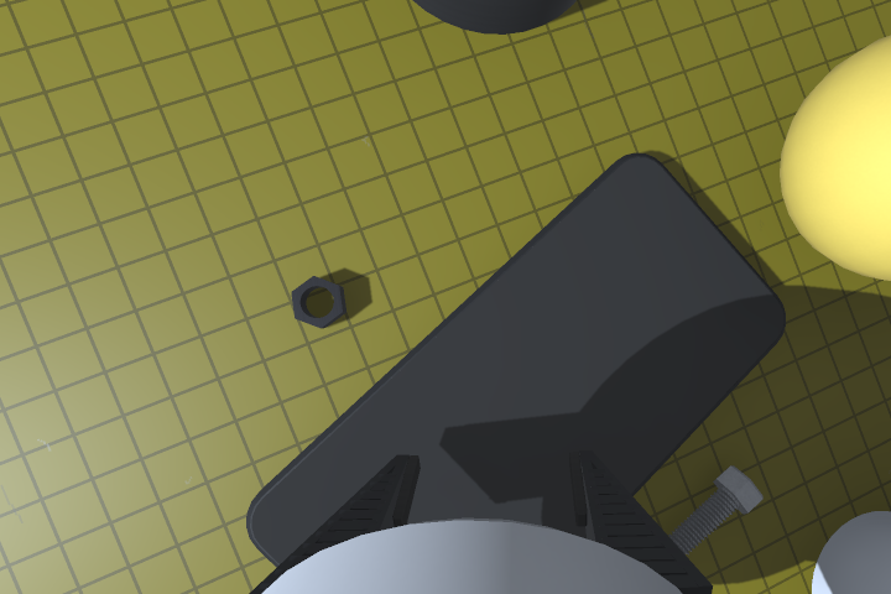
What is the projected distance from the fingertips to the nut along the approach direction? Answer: about 3 cm
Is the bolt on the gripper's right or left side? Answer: right
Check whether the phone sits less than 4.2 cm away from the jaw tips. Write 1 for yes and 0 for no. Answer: 1
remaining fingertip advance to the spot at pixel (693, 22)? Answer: about 9 cm
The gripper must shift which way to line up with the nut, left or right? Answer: left
